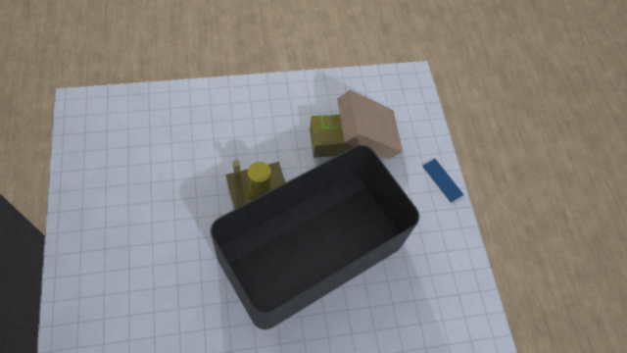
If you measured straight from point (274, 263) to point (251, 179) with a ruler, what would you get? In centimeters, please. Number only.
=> 11.7
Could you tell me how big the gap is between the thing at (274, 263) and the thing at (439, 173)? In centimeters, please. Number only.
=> 9.3
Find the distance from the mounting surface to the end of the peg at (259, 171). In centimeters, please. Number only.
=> 5.6
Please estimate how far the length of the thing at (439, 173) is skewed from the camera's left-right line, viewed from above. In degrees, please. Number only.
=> 58
